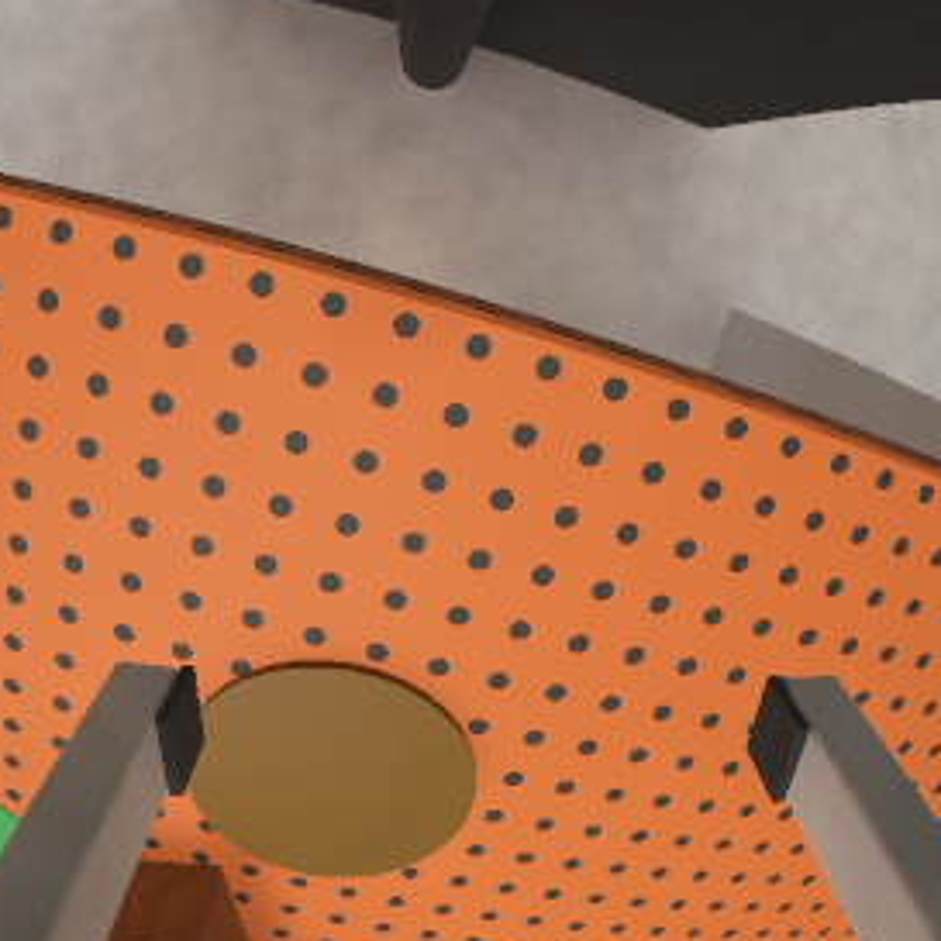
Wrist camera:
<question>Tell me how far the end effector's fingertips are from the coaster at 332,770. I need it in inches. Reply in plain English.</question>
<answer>The distance separating the coaster at 332,770 from the fingertips is 5.1 inches.</answer>
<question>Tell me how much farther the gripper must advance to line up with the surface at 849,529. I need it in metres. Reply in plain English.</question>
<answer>The gripper's remaining advance to be level with the surface at 849,529 is 0.094 metres.</answer>
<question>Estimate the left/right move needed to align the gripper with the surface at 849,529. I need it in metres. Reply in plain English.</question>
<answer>The lateral offset of the surface at 849,529 from the gripper fingertips is 0.113 metres to the right.</answer>
